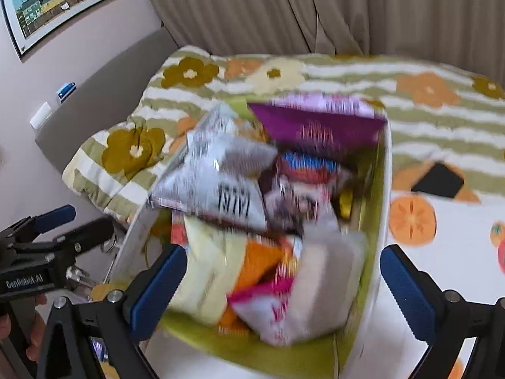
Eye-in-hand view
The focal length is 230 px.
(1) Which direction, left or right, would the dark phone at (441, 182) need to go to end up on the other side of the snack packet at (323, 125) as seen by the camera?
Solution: left
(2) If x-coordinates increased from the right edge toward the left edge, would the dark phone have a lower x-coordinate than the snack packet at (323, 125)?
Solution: yes
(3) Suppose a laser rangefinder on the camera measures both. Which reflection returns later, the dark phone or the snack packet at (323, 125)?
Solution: the dark phone
